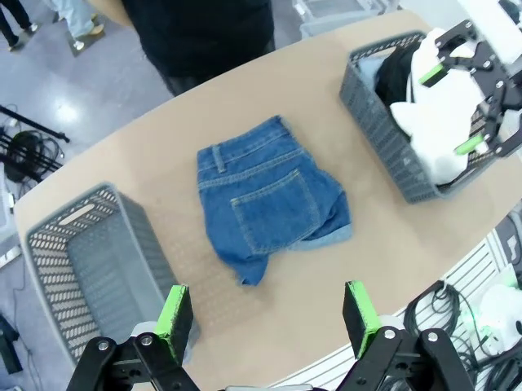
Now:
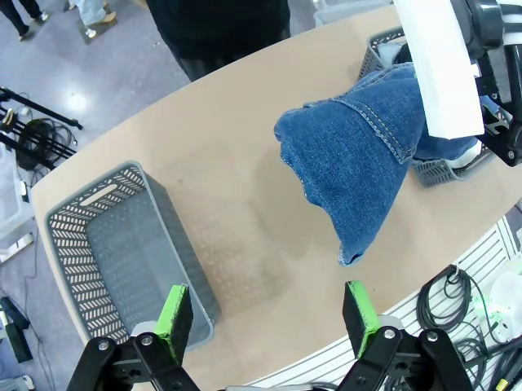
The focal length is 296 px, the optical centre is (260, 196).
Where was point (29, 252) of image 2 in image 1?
[18, 264]
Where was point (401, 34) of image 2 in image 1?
[384, 47]
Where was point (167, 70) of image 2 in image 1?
[154, 83]
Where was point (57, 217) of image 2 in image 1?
[37, 235]
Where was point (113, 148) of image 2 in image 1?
[93, 166]
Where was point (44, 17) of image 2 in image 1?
[34, 28]
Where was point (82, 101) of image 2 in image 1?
[69, 114]
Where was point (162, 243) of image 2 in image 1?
[141, 262]
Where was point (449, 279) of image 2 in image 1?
[436, 295]
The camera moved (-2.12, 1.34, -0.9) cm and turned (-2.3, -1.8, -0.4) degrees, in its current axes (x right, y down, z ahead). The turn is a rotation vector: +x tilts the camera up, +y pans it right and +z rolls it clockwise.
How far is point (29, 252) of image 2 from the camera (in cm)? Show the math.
In image 1: (18, 264)
Lens distortion: too large to triangulate
Depth ≈ 140.8 cm
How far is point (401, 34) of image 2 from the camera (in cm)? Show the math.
In image 1: (384, 47)
Lens distortion: too large to triangulate
Depth ≈ 47.5 cm
